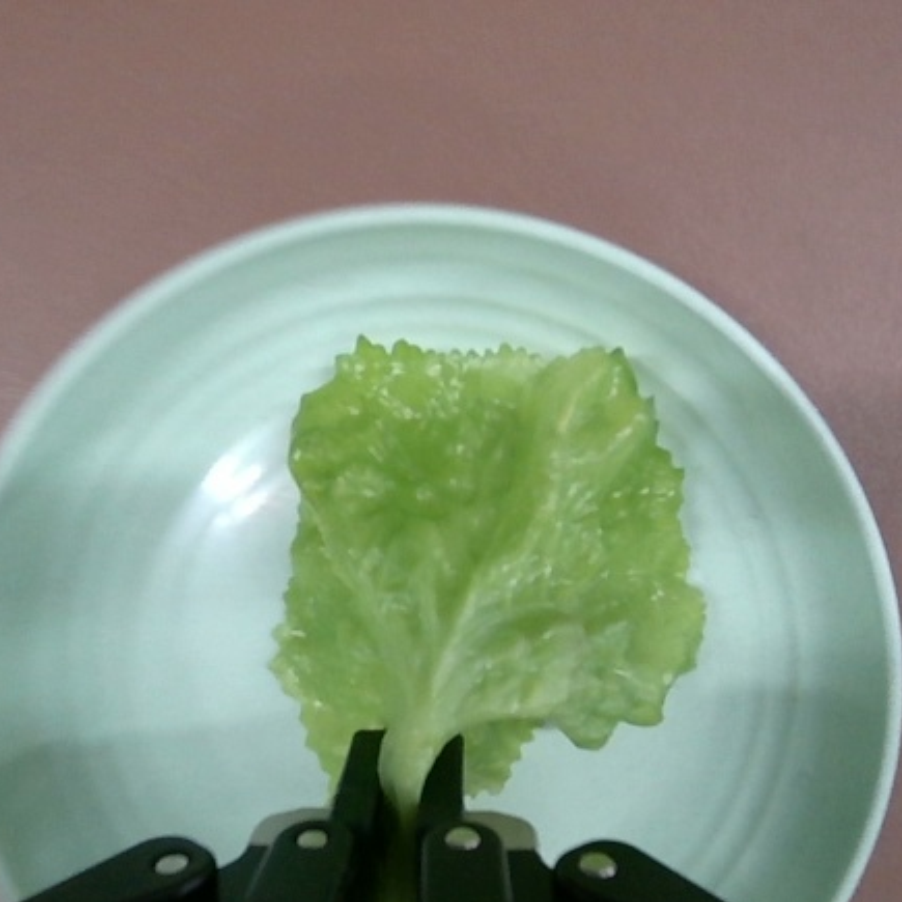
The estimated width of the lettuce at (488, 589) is 8 cm.
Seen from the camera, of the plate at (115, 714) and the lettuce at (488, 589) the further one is the plate.
